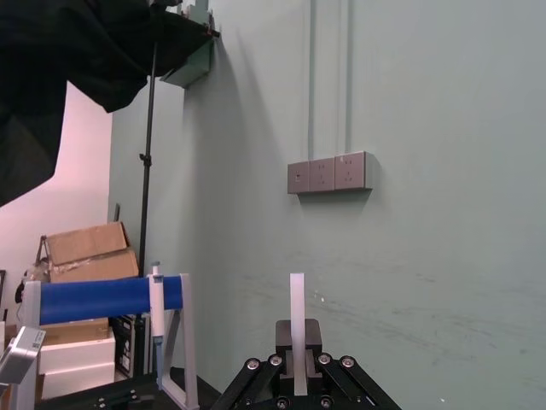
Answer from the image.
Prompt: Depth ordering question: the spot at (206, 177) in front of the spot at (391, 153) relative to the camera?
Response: no

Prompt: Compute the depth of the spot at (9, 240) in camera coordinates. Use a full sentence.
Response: Looking through the camera, the spot at (9, 240) is about 214.4 centimeters away.

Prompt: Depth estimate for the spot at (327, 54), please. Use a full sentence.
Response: The depth of the spot at (327, 54) is 92.4 centimeters.

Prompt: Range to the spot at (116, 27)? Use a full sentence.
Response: The z-distance from the camera to the spot at (116, 27) is 104.8 centimeters.

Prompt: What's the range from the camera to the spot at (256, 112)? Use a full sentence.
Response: From the lens, the spot at (256, 112) is about 115.7 centimeters away.

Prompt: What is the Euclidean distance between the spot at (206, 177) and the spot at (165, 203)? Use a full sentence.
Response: The estimated distance from the spot at (165, 203) to the spot at (206, 177) is 41.5 centimeters.

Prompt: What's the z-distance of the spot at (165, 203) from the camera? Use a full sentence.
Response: Relative to the camera, the spot at (165, 203) sits at a depth of 169.4 centimeters.

